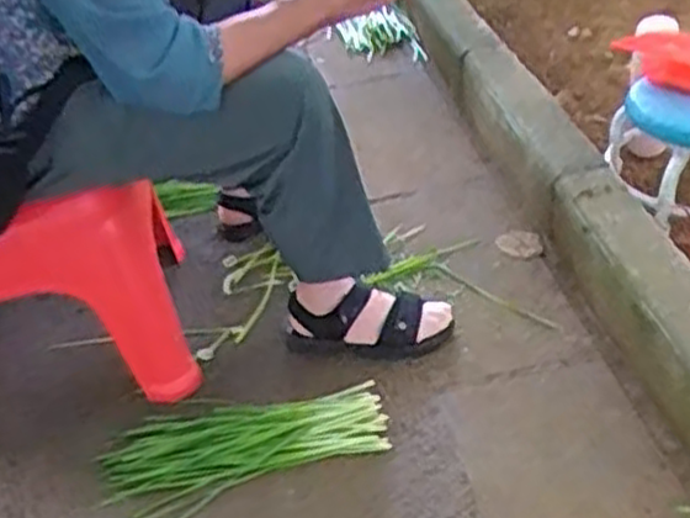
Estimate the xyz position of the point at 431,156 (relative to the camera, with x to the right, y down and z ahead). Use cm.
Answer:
(15.6, -18.4, 160.6)

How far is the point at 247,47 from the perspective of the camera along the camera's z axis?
0.92 m

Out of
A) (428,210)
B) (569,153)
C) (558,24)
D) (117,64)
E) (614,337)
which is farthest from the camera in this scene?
(558,24)

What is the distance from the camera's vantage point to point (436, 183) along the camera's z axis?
1534 mm

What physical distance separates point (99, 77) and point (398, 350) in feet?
1.71

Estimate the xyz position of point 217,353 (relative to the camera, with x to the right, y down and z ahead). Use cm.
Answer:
(-18.4, 13.6, 126.5)

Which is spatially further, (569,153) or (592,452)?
(569,153)

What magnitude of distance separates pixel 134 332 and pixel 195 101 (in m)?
0.38

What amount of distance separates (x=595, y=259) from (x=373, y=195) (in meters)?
0.42

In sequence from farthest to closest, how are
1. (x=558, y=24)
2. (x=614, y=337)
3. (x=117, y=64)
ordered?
1. (x=558, y=24)
2. (x=614, y=337)
3. (x=117, y=64)

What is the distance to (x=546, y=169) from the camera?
4.382ft

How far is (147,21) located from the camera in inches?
33.79

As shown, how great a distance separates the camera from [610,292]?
112.8 centimetres

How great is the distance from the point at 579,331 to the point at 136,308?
606 millimetres

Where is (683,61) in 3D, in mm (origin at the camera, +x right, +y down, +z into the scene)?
(494, -287, 1317)

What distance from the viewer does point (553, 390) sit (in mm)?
1139

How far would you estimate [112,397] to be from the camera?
4.147 ft

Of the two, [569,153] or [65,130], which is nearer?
[65,130]

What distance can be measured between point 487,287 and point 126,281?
52.7 centimetres

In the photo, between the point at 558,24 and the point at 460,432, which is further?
the point at 558,24

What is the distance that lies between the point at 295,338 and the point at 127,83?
0.47m

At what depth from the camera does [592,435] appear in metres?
1.07

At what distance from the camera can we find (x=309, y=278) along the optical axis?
3.707 ft
